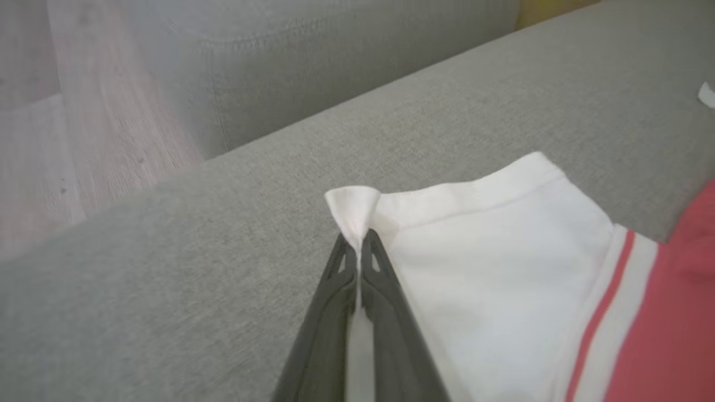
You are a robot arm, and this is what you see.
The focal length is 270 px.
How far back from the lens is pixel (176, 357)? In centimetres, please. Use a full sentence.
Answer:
Measured from the camera, pixel (176, 357) is 10.1 cm away.
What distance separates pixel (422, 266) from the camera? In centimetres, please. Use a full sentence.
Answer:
The camera's distance to pixel (422, 266) comes out to 11.4 cm.
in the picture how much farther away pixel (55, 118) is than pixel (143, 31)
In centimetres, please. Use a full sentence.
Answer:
Depth-wise, pixel (55, 118) exceeds pixel (143, 31) by 28.6 cm.
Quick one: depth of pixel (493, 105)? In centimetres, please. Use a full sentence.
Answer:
The camera's distance to pixel (493, 105) comes out to 17.7 cm.
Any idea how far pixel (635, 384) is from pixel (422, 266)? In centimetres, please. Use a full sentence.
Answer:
The vector from pixel (635, 384) to pixel (422, 266) has a length of 8.2 cm.
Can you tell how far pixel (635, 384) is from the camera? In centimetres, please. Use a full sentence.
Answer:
From the lens, pixel (635, 384) is about 8.7 cm away.
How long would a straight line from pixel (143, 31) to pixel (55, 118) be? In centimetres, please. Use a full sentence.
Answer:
Pixel (143, 31) and pixel (55, 118) sit about 53.9 cm from each other.
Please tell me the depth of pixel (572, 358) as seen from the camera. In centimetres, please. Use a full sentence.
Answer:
Measured from the camera, pixel (572, 358) is 9.3 cm away.
